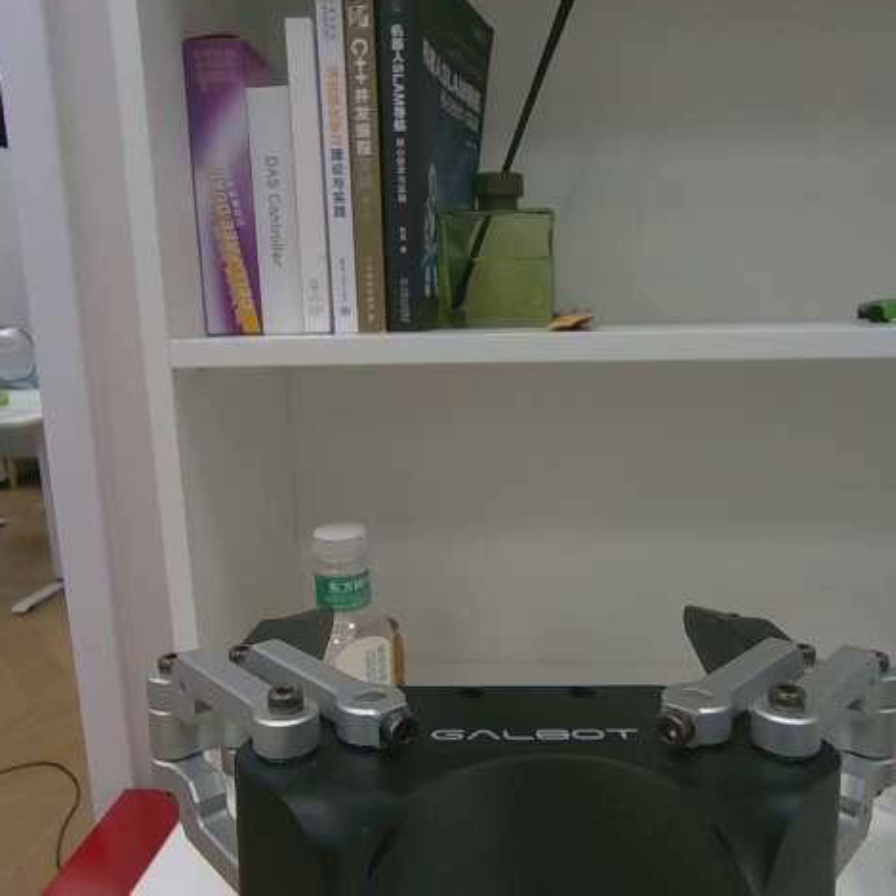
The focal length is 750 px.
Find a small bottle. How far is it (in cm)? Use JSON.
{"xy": [365, 649], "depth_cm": 54.2}
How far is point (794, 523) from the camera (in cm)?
72.1
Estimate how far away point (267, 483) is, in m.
0.674
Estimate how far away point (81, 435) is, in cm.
76.2
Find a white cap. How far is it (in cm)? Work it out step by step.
Position in the image: (340, 544)
Endpoints: (313, 543), (365, 543)
Apparent size = 365 - 313 = 52 px
Physical size ≈ 3.6 cm
Distance from the camera = focal length * physical size / apparent size = 750 * 3.6 / 52 = 51.9 cm
